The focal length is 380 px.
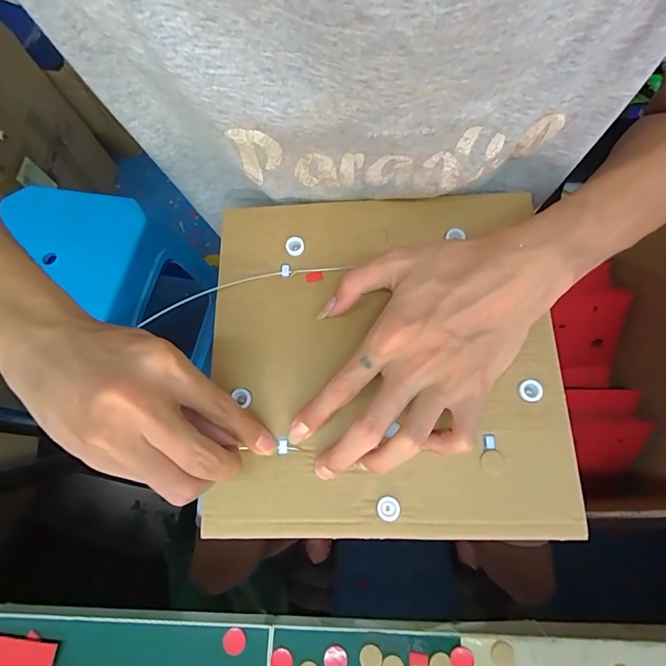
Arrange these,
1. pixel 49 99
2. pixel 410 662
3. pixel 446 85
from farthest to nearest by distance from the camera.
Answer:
pixel 49 99 → pixel 410 662 → pixel 446 85

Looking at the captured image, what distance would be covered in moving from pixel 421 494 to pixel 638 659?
0.548ft

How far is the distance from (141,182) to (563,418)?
147.3 cm

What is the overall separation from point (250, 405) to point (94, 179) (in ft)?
4.334

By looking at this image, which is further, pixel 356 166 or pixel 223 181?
pixel 223 181

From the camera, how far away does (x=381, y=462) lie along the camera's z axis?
205 millimetres

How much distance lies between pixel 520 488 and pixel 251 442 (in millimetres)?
156

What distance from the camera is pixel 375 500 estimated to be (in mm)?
225

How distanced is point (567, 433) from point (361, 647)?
18.3cm

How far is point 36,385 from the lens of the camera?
0.194m

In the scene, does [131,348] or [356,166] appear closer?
[131,348]

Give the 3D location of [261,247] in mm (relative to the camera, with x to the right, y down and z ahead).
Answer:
(-51, -61, 272)

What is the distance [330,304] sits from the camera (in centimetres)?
24.2

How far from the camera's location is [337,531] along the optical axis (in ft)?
0.722

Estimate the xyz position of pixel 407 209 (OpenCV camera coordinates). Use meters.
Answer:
(0.053, -0.087, 0.272)

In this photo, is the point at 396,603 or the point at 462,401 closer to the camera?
the point at 462,401

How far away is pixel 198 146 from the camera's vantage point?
10.34 inches

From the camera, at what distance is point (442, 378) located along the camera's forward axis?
20.7 centimetres

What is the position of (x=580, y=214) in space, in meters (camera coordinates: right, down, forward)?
(0.141, -0.068, 0.219)

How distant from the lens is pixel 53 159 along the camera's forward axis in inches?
41.30

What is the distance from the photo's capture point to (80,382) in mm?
178

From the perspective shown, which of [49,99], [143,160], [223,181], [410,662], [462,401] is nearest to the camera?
[462,401]

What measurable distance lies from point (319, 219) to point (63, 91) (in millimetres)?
1269
